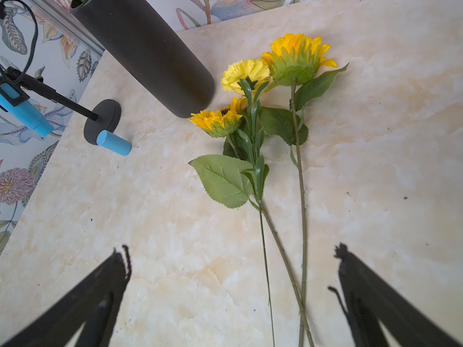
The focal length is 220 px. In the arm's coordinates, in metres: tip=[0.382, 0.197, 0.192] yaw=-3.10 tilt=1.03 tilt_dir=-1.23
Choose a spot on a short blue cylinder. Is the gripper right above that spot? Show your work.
Short blue cylinder: pixel (114, 142)
Spot straight below the gripper: (305, 270)
Offset right in the image ≈ -0.319 m
Offset up in the image ≈ 0.202 m
Image right, in the arm's axes = (cos(yaw), sin(yaw)) = (cos(-3.10), sin(-3.10)) = (-0.999, -0.042)
Image up, in the arm's axes = (-sin(yaw), cos(yaw)) = (0.042, -0.999)
Move = offset right * image right + offset up * image up = -0.319 * (-0.999, -0.042) + 0.202 * (0.042, -0.999) = (0.327, -0.188) m
Goal = tip + move = (0.382, 0.197) + (0.327, -0.188) = (0.709, 0.009) m
Distance to move = sqrt(0.327^2 + (-0.188)^2) = 0.377 m
Lined up (within 0.02 m)? 0.377 >= 0.02, so no
